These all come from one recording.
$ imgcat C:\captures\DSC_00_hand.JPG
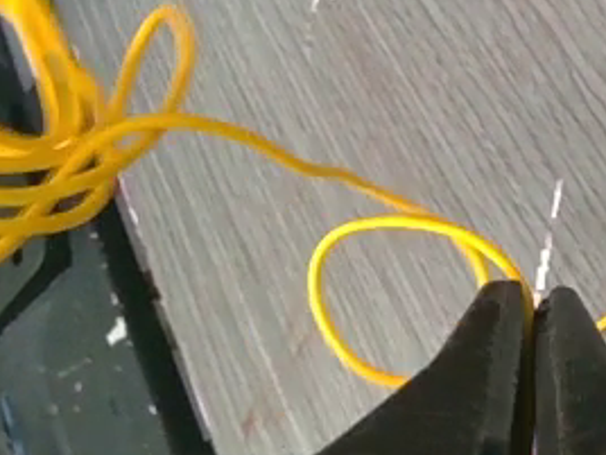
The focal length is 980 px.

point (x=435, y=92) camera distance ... 24.0 cm
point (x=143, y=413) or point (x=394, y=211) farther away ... point (x=143, y=413)
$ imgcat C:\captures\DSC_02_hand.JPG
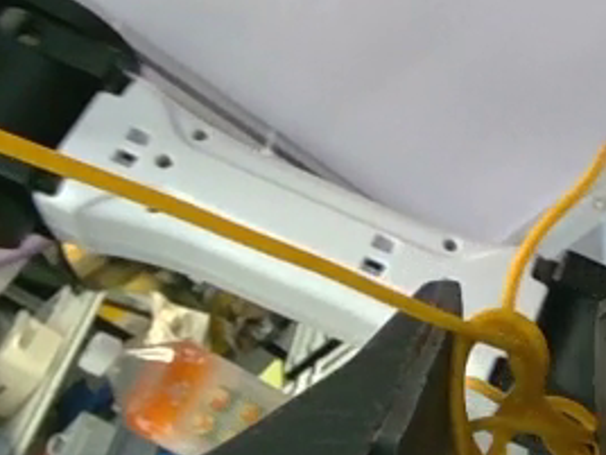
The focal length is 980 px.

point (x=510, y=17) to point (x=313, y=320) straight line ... 33.4 cm
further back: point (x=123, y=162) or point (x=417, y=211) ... point (x=417, y=211)
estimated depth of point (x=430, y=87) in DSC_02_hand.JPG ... 71.6 cm
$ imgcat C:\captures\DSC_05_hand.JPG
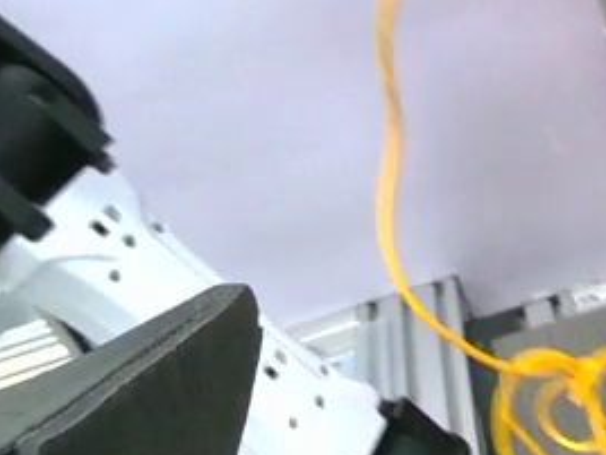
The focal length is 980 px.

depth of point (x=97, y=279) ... 46.9 cm
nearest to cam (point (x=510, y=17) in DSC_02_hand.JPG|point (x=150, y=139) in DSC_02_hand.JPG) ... point (x=150, y=139) in DSC_02_hand.JPG
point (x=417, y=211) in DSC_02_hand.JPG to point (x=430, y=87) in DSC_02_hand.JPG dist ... 12.7 cm
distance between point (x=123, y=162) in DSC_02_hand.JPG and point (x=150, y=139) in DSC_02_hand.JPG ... 1.3 cm
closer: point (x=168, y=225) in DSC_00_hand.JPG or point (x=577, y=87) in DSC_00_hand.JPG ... point (x=577, y=87) in DSC_00_hand.JPG
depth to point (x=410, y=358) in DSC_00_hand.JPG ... 23.7 cm
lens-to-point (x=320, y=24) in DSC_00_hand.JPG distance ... 27.3 cm
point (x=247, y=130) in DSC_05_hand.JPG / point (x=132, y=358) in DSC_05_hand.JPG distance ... 67.5 cm
